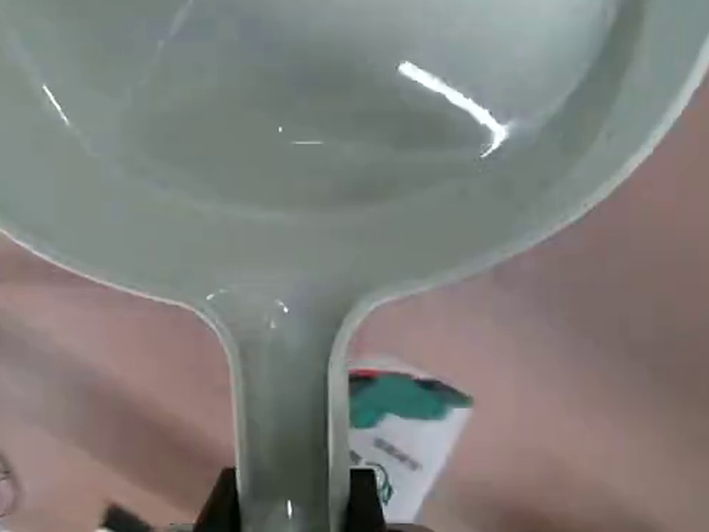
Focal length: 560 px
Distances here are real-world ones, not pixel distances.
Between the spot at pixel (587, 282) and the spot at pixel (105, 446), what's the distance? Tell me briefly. 85.1 centimeters or so.
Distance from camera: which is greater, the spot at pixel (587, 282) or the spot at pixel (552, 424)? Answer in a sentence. The spot at pixel (552, 424) is the more distant one.
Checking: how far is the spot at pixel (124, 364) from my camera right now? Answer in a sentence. It's roughly 77.6 centimeters from the lens.
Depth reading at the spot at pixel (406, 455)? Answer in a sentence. It's about 21.9 centimeters away.
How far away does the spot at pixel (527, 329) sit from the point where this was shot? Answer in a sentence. It's 52.0 centimeters away.
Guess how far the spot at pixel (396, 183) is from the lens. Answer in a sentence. It's roughly 18.1 centimeters from the lens.
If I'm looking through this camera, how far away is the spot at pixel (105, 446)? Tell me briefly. 95.0 centimeters.
